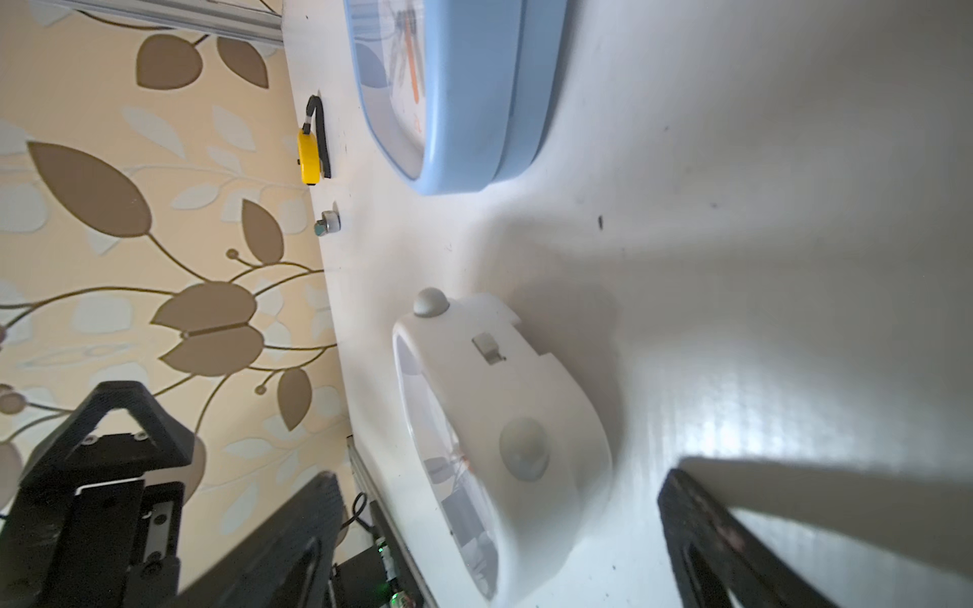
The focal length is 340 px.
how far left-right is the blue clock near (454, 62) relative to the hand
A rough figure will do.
left 1 cm
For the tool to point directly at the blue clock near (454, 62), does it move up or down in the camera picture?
up
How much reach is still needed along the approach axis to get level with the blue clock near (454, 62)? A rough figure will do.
3 cm
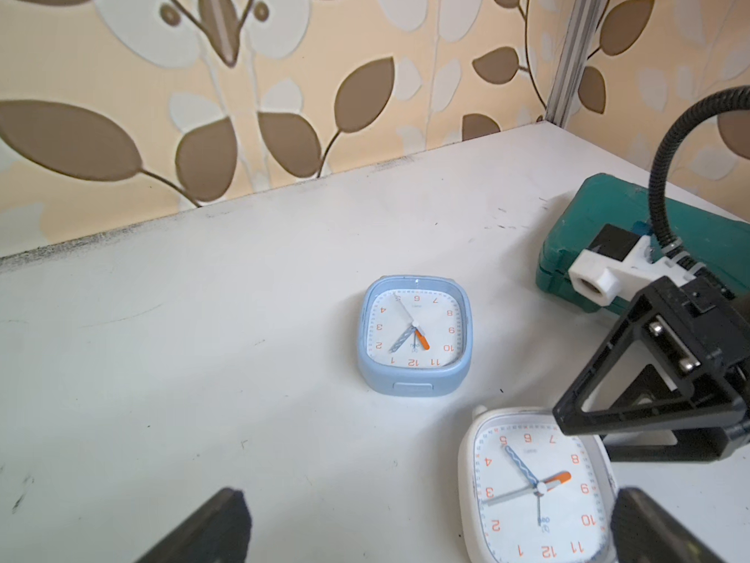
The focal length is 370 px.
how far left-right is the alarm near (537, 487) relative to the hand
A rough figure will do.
right 6 cm
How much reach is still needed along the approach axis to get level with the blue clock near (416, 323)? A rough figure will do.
19 cm
